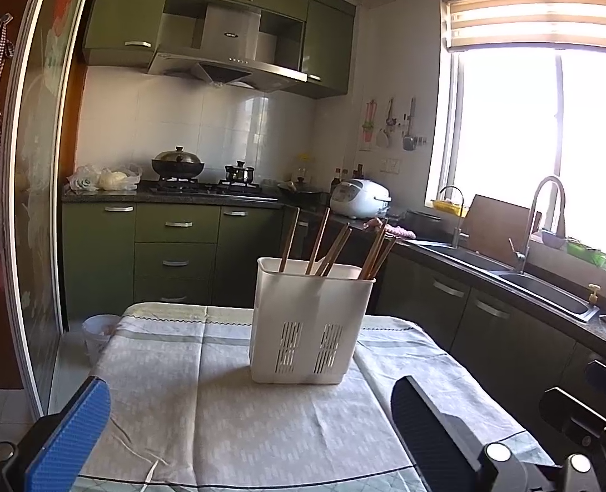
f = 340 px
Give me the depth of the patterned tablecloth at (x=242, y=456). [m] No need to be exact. Roughly 0.3 meters
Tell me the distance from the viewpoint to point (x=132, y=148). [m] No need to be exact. Roughly 2.0 meters
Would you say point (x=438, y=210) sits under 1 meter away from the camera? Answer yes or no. No
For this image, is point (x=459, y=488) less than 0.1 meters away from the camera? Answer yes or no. Yes
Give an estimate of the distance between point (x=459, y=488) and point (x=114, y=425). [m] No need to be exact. Roughly 0.3 meters
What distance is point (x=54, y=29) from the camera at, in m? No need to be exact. Roughly 0.8 meters
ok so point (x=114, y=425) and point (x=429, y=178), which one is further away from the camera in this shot Point (x=429, y=178)
